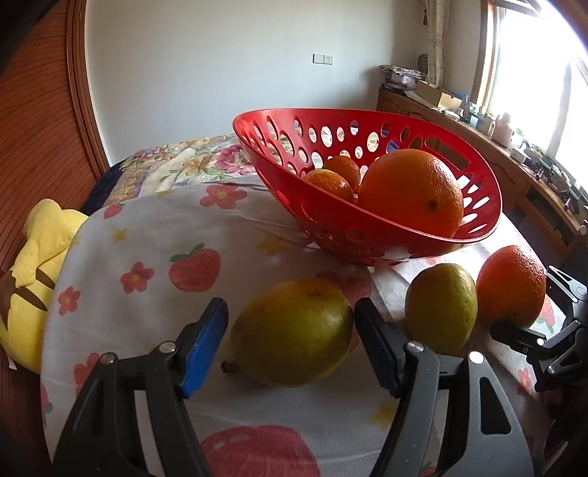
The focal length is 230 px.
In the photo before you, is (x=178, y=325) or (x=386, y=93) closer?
(x=178, y=325)

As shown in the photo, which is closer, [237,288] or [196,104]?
[237,288]

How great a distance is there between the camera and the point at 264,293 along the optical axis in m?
0.11

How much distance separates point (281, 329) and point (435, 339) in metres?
0.10

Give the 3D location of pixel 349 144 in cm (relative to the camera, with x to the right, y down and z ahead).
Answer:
(7.0, -12.0, 26.6)

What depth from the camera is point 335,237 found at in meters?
0.13

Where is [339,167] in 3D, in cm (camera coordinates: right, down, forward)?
(4.9, -7.6, 23.1)

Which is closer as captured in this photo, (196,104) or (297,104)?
(196,104)

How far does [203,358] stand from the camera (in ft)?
0.25

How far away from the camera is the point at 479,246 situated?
219mm

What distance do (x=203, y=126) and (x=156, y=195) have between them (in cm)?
171.1

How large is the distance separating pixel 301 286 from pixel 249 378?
0.245 ft

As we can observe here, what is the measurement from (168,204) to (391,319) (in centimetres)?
26.0

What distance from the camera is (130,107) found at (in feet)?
4.04

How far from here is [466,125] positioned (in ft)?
3.40

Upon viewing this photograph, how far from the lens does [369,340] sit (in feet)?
0.29

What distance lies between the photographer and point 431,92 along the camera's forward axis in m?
1.16

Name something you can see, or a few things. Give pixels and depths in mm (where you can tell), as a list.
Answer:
- red perforated basket [489, 191]
- yellow-green pear [294, 334]: 92 mm
- yellow plush toy [40, 264]
- wooden sideboard [533, 183]
